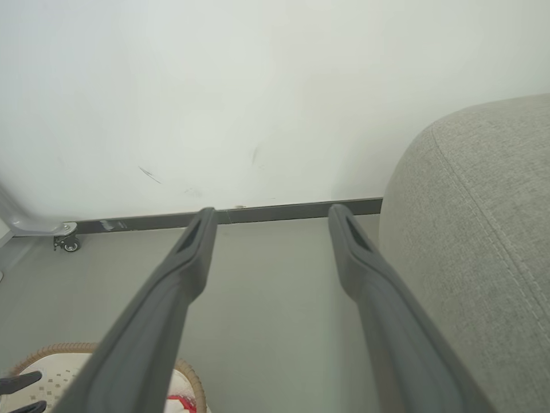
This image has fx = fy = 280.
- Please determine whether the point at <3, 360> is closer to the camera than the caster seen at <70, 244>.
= yes
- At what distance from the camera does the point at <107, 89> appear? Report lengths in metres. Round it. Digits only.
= 0.50
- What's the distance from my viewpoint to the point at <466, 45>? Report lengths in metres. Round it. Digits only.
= 0.42
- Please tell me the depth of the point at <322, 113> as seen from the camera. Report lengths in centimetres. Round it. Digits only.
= 50
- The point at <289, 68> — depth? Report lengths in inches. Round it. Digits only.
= 18
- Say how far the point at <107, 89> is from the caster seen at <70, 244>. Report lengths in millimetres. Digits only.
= 441
